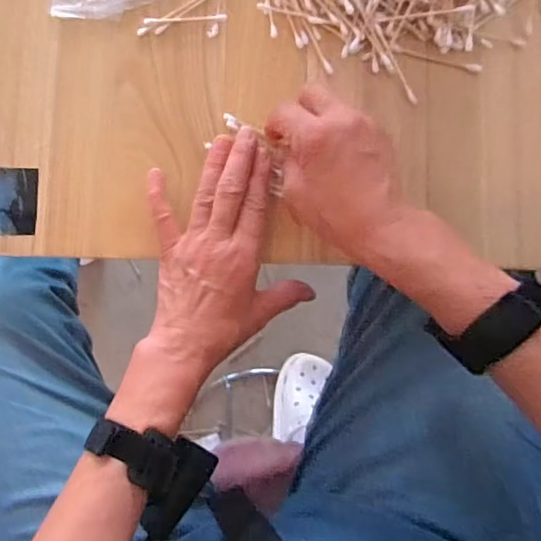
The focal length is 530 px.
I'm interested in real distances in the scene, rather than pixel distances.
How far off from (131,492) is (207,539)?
0.118 m

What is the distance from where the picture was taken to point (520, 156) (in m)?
0.464

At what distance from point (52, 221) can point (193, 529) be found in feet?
0.926

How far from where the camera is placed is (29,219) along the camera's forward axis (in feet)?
1.417

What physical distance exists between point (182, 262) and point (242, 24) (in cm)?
21.4

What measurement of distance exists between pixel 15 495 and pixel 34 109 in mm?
333

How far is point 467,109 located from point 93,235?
0.316 metres

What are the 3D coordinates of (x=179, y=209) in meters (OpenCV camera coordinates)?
(-0.079, -0.051, 0.435)

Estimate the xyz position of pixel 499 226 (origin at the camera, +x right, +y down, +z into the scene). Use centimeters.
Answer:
(16.3, -3.5, 46.0)

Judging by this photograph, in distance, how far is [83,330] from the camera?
550 mm

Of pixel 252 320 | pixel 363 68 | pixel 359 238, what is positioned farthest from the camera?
pixel 363 68

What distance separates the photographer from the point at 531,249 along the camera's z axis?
1.512 ft

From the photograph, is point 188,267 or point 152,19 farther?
point 152,19

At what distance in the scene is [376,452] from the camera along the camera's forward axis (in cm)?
45.3

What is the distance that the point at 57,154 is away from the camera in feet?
1.430

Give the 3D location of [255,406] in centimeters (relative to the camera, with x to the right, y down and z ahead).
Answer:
(-4.1, 24.5, 98.6)

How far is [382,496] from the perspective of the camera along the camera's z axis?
43.6cm

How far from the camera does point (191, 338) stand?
0.380 meters

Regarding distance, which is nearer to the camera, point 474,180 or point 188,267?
point 188,267

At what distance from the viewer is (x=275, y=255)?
441 millimetres

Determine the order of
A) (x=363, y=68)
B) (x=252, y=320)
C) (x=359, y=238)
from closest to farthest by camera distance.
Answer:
(x=359, y=238)
(x=252, y=320)
(x=363, y=68)

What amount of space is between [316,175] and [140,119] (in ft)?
0.555

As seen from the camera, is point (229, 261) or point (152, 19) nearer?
point (229, 261)
